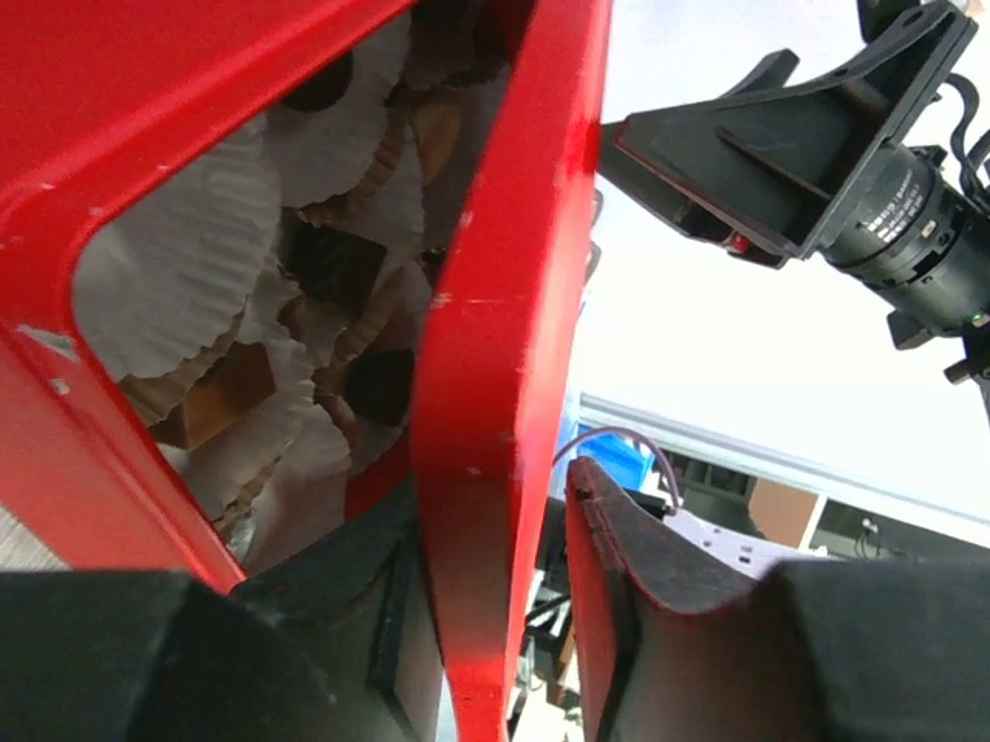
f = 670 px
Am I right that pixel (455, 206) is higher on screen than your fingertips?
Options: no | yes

yes

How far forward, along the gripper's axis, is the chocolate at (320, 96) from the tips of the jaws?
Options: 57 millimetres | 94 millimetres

94 millimetres

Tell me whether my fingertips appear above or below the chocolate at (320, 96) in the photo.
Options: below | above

below

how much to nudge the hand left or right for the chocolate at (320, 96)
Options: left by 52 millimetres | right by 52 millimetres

left by 52 millimetres

